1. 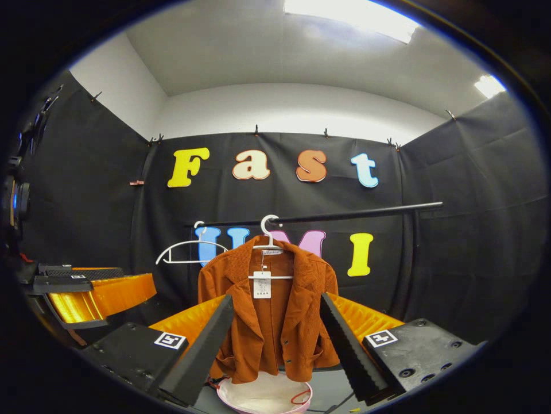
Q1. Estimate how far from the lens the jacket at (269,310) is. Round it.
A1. Roughly 44 centimetres.

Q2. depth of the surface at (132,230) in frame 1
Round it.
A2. Roughly 92 centimetres.

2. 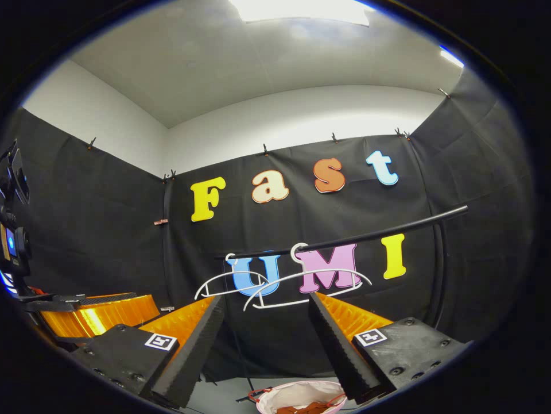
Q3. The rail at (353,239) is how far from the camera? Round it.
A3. Roughly 39 centimetres.

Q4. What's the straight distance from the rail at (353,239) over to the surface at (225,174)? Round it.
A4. Roughly 107 centimetres.

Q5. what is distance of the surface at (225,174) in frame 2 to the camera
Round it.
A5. Roughly 124 centimetres.

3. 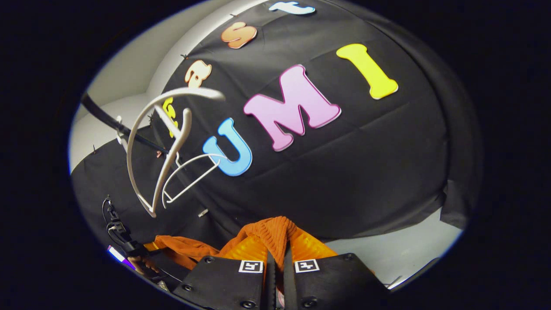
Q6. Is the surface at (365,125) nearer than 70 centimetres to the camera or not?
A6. Yes.

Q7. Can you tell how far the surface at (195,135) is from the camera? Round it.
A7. Roughly 79 centimetres.

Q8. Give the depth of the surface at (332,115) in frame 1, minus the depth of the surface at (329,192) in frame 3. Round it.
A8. 115 centimetres.

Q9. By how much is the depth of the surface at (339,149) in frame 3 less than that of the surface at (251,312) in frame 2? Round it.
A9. 37 centimetres.

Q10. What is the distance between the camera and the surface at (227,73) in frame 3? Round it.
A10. Roughly 57 centimetres.

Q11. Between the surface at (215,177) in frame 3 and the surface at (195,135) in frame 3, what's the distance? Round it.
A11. Roughly 34 centimetres.

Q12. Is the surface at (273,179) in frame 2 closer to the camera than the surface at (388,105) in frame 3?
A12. No.

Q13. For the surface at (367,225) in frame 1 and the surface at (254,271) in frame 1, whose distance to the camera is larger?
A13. The surface at (367,225) in frame 1.

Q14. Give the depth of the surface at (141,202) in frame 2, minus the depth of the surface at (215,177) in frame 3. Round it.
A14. 18 centimetres.

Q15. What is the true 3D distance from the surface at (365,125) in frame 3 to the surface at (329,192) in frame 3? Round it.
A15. Roughly 38 centimetres.

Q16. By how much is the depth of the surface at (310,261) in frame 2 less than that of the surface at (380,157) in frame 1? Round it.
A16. 28 centimetres.

